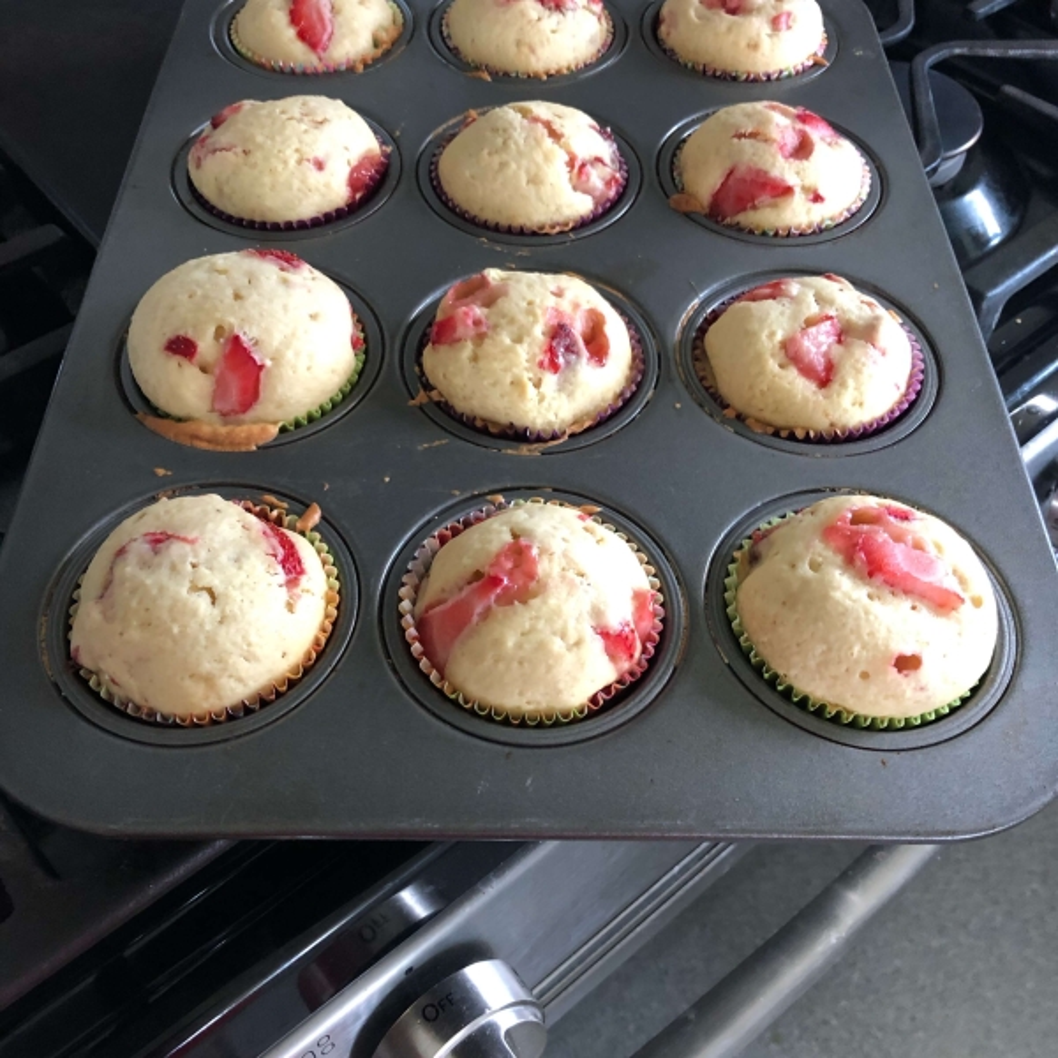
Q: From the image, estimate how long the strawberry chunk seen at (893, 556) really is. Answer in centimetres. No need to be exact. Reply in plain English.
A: The physical length of the strawberry chunk seen at (893, 556) comes to roughly 4cm.
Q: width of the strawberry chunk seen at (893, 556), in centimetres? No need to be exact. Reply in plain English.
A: To grasp the strawberry chunk seen at (893, 556), the gripper must open about 2cm.
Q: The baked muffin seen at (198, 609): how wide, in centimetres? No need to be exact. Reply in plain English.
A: From the image, the width of the baked muffin seen at (198, 609) is estimated at 6cm.
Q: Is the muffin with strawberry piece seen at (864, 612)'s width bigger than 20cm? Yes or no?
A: No
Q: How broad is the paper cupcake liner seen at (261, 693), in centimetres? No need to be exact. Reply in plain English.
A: The paper cupcake liner seen at (261, 693) has a width of 6cm.
